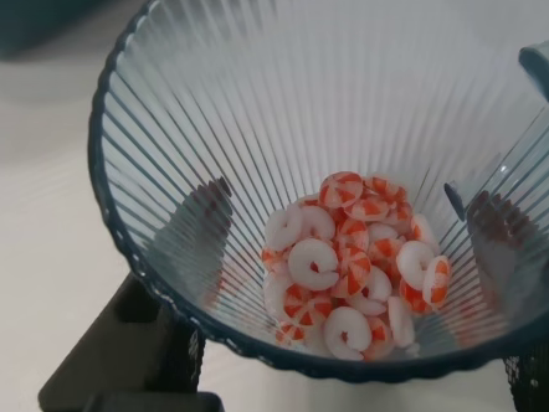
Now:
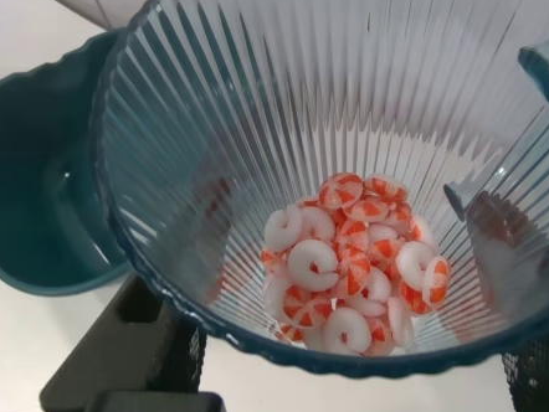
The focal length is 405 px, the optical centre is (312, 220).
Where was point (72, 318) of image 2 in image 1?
out of view
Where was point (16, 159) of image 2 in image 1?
out of view
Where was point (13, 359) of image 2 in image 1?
out of view
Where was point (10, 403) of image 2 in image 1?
out of view
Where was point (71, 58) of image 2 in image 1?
out of view
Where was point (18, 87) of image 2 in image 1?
out of view
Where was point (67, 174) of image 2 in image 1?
out of view
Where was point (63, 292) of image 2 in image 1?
out of view
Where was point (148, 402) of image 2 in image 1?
on the gripper
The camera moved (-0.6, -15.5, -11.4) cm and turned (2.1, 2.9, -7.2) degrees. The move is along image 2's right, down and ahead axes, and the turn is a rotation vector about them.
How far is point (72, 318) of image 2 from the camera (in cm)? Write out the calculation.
Same point in image 1: out of view, so can't triangulate
Estimated depth ~ 32.1 cm
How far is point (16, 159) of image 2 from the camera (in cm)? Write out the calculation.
Same point in image 1: out of view, so can't triangulate
Estimated depth ~ 33.5 cm
